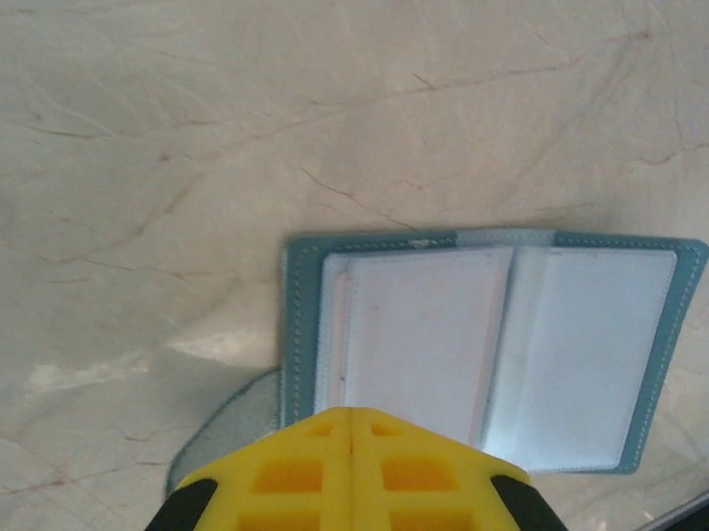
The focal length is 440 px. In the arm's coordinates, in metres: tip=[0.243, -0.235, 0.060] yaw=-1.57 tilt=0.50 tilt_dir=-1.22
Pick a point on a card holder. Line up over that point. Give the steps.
Card holder: pixel (582, 354)
Where the gripper would land: (288, 354)
Offset right in the image ~ 0.109 m
Offset up in the image ~ -0.019 m
Image right, in the arm's axes = (cos(yaw), sin(yaw)) = (cos(-1.57), sin(-1.57)) = (0.001, -1.000)
Image up, in the arm's axes = (-sin(yaw), cos(yaw)) = (1.000, 0.001)
Move = offset right * image right + offset up * image up = 0.109 * (0.001, -1.000) + (-0.019) * (1.000, 0.001) = (-0.019, -0.109) m
Target = tip + move = (0.243, -0.235) + (-0.019, -0.109) = (0.224, -0.344) m
Distance to move = sqrt((-0.019)**2 + (-0.109)**2) = 0.111 m
Lined up before moving (within 0.02 m)? 0.111 >= 0.02, so no
